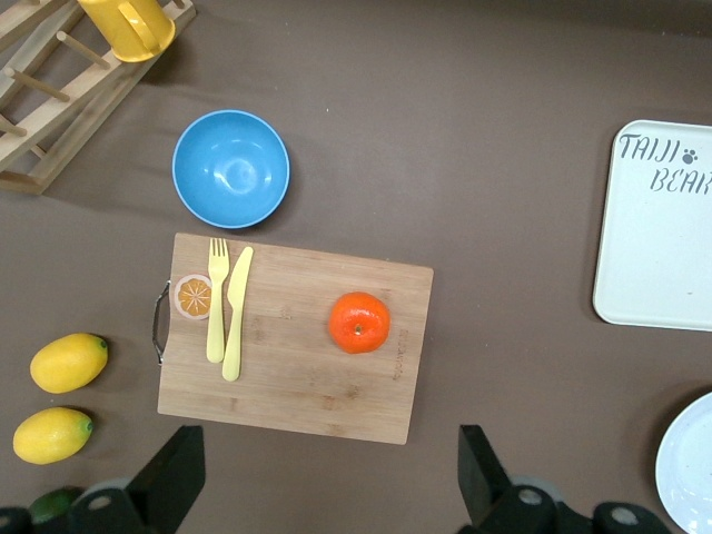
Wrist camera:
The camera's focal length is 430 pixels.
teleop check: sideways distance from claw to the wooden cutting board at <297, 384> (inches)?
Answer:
Left: 3 inches
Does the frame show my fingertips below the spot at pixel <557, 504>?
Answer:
No
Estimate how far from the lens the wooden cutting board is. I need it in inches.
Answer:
22 inches
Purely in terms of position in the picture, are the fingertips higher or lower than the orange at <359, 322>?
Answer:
Lower
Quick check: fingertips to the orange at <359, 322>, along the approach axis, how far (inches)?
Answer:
13 inches
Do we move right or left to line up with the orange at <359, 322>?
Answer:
Right
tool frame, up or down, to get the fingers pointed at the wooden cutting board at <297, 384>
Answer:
Down
